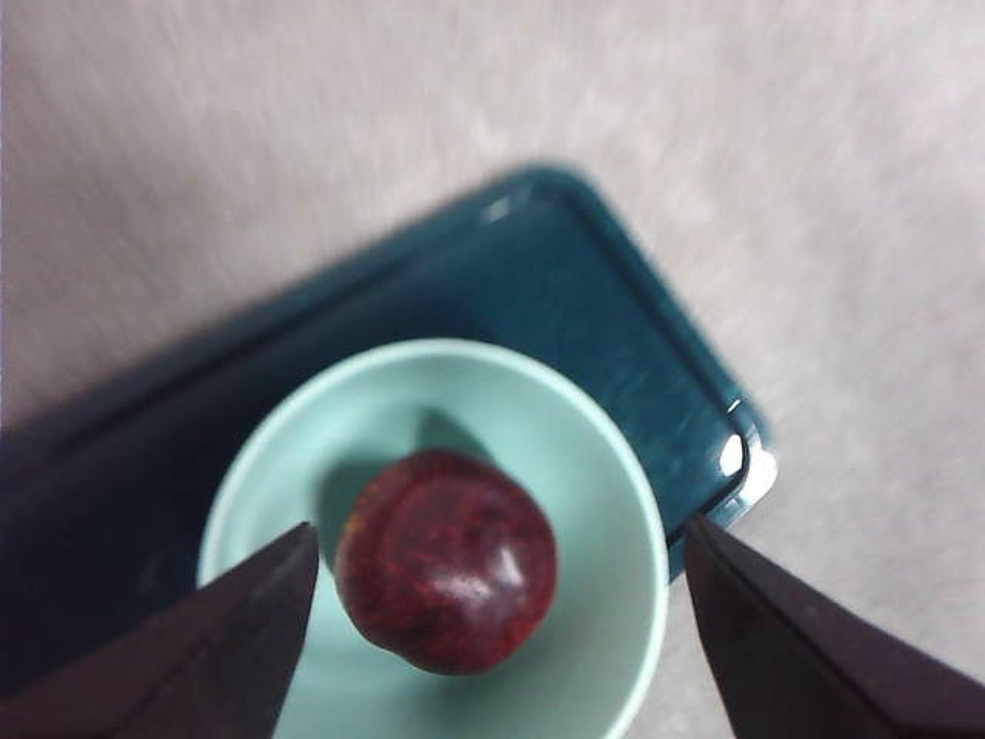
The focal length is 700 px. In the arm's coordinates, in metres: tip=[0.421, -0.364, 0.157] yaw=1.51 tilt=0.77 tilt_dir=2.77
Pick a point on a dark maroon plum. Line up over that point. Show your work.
Dark maroon plum: pixel (447, 555)
Spot straight below the gripper: (441, 569)
Gap right in the image ≈ 0.001 m
Gap up in the image ≈ 0.003 m
Image right, in the arm's axes = (cos(yaw), sin(yaw)) = (cos(1.51), sin(1.51)) = (0.061, 0.998)
Image up, in the arm's axes = (-sin(yaw), cos(yaw)) = (-0.998, 0.061)
Move = gap right × image right + gap up × image up = 0.001 × (0.061, 0.998) + 0.003 × (-0.998, 0.061) = (-0.003, 0.001) m
Target = tip + move = (0.421, -0.364) + (-0.003, 0.001) = (0.418, -0.363) m
Distance to move = √((-0.003)² + 0.001²) = 0.003 m
Already lined up (within 0.02 m)? 0.003 < 0.02, so yes
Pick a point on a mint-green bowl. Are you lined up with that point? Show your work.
Mint-green bowl: pixel (391, 401)
Spot straight below the gripper: (441, 569)
Gap right in the image ≈ -0.010 m
Gap up in the image ≈ 0.056 m
Image right, in the arm's axes = (cos(yaw), sin(yaw)) = (cos(1.51), sin(1.51)) = (0.061, 0.998)
Image up, in the arm's axes = (-sin(yaw), cos(yaw)) = (-0.998, 0.061)
Move = gap right × image right + gap up × image up = -0.010 × (0.061, 0.998) + 0.056 × (-0.998, 0.061) = (-0.056, -0.007) m
Target = tip + move = (0.421, -0.364) + (-0.056, -0.007) = (0.365, -0.371) m
Distance to move = √((-0.056)² + (-0.007)²) = 0.056 m
Lined up (within 0.02 m)? 0.056 ≥ 0.02, so no
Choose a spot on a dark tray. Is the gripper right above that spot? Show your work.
Dark tray: pixel (525, 268)
Spot straight below the gripper: (441, 569)
Gap right in the image ≈ 0.042 m
Gap up in the image ≈ 0.122 m
Image right, in the arm's axes = (cos(yaw), sin(yaw)) = (cos(1.51), sin(1.51)) = (0.061, 0.998)
Image up, in the arm's axes = (-sin(yaw), cos(yaw)) = (-0.998, 0.061)
Move = gap right × image right + gap up × image up = 0.042 × (0.061, 0.998) + 0.122 × (-0.998, 0.061) = (-0.119, 0.049) m
Target = tip + move = (0.421, -0.364) + (-0.119, 0.049) = (0.302, -0.315) m
Distance to move = √((-0.119)² + 0.049²) = 0.129 m
Lined up (within 0.02 m)? 0.129 ≥ 0.02, so no
